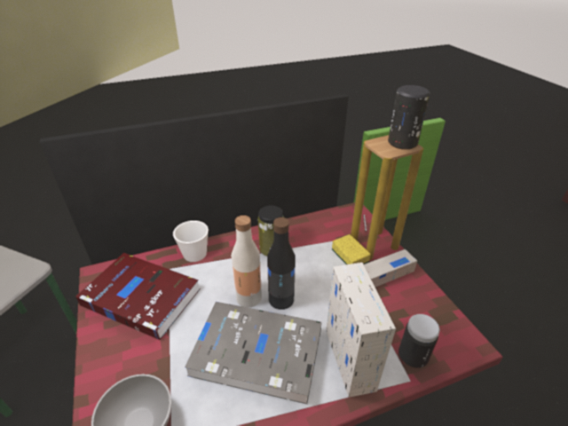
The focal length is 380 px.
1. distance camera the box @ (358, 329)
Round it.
Roughly 0.61 m.
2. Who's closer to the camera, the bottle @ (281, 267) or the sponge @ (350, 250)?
the bottle
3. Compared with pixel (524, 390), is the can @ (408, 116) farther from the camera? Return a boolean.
False
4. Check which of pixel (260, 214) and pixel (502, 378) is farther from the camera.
Pixel (502, 378) is farther.
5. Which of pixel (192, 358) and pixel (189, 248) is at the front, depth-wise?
Closer: pixel (192, 358)
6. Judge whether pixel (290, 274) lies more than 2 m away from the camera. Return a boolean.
False
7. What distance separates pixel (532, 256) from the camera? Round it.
Somewhere near 2.25 m.
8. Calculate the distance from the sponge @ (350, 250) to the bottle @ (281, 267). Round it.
My estimate is 0.26 m.
